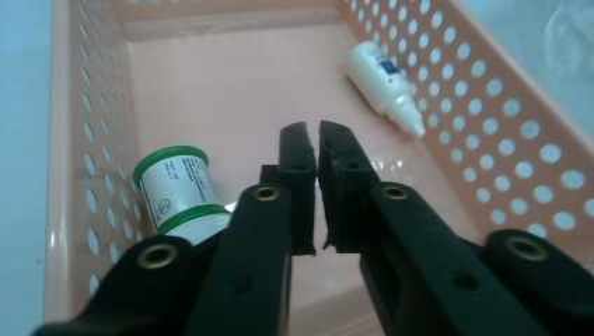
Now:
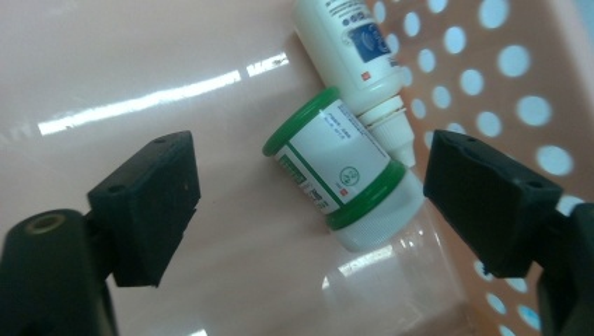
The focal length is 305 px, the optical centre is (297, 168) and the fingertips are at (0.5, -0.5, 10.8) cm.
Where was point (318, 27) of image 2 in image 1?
[362, 63]
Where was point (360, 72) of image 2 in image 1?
[387, 79]
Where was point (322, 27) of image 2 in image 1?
[364, 62]
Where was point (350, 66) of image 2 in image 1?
[381, 77]
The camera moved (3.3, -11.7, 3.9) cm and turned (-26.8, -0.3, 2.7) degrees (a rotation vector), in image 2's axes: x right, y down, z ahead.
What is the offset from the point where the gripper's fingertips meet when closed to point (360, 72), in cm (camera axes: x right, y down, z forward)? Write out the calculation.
Match in image 1: (387, 79)
Lens distortion: small
With the camera's turn undone = (387, 79) rotated by (26.8, 0.3, -2.7) degrees = (408, -124)
Shift in y = -124 − 72 = -196 px
Pixels from centre = -124 − 168 = -292 px
Depth = (focal length × move down − pixels from centre × move ahead) ÷ shift = (305 × (-11.7) − (-292) × 3.9) ÷ (-196) = (-3568.5 − (-1138.8)) ÷ (-196) = -2429.7 ÷ (-196) = 12.4 cm
Right of the camera = (x − centre x) × depth ÷ focal length = (360 − 297) × 12.4 ÷ 305 = 2.6 cm
Down from the camera = (y − centre y) × depth ÷ focal length = (72 − 168) × 12.4 ÷ 305 = -3.9 cm
From the fingertips = (right, down, depth) − fingertips = (2.6, -3.9, 12.4) − (0.5, -0.5, 10.8) = (2.1, -3.4, 1.6) cm
Between the fingers? no
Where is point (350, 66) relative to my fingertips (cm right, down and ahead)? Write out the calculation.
Match in image 1: (381, 77)
Lens distortion: small
With the camera's turn undone = (381, 77) rotated by (26.8, 0.3, -2.7) degrees = (400, -127)
Shift in y = -127 − 66 = -193 px
Pixels from centre = -127 − 168 = -295 px
Depth = (focal length × move down − pixels from centre × move ahead) ÷ shift = (305 × (-11.7) − (-295) × 3.9) ÷ (-193) = (-3568.5 − (-1150.5)) ÷ (-193) = -2418 ÷ (-193) = 12.5 cm
Right of the camera = (x − centre x) × depth ÷ focal length = (350 − 297) × 12.5 ÷ 305 = 2.2 cm
Down from the camera = (y − centre y) × depth ÷ focal length = (66 − 168) × 12.5 ÷ 305 = -4.2 cm
From the fingertips = (right, down, depth) − fingertips = (2.2, -4.2, 12.5) − (0.5, -0.5, 10.8) = (1.7, -3.7, 1.7) cm
Between the fingers? no
